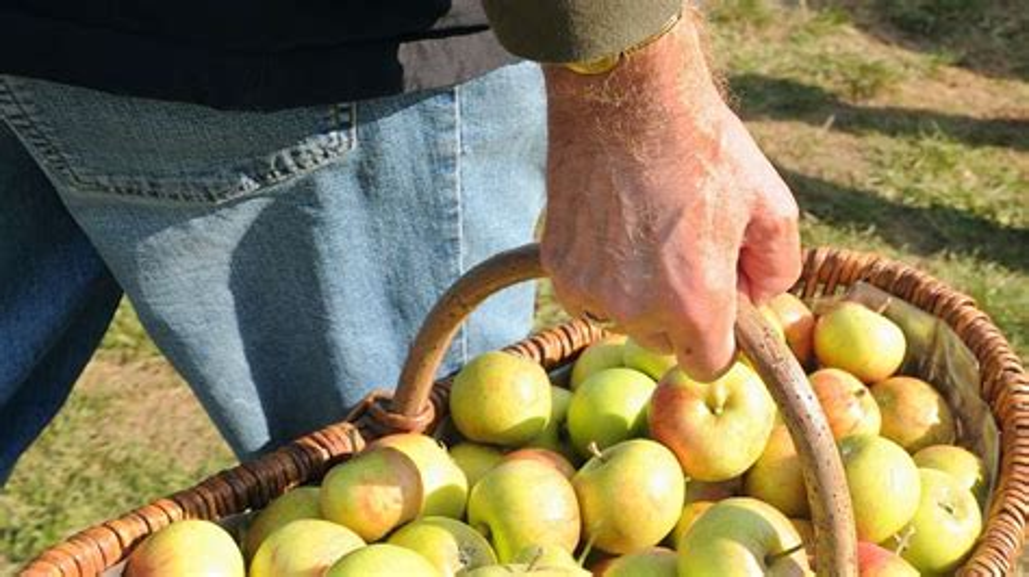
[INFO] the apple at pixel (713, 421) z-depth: 4 feet
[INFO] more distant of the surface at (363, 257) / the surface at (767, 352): the surface at (363, 257)
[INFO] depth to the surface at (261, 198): 4 feet
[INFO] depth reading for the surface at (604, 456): 4 feet
